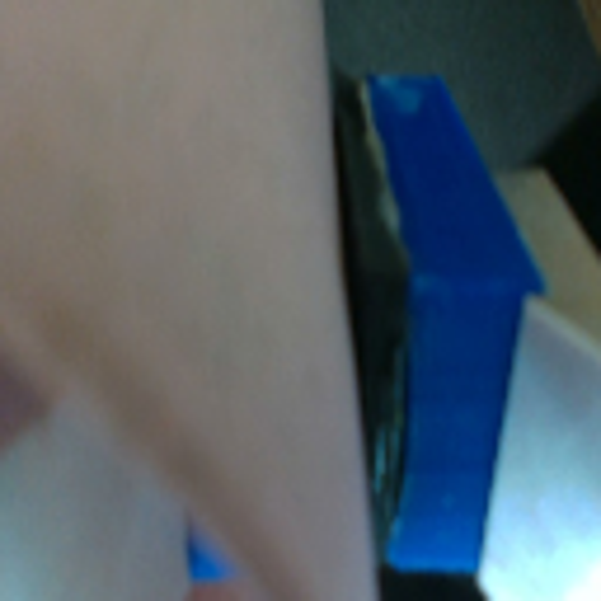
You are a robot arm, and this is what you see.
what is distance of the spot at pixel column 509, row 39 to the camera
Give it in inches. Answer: around 11.5 inches
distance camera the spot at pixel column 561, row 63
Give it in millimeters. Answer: around 298 millimeters
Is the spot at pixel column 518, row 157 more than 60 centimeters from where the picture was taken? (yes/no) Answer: no
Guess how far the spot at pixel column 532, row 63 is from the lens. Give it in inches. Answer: around 11.7 inches
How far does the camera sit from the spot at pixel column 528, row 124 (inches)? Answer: around 12.1 inches
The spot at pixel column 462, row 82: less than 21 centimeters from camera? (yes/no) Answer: no
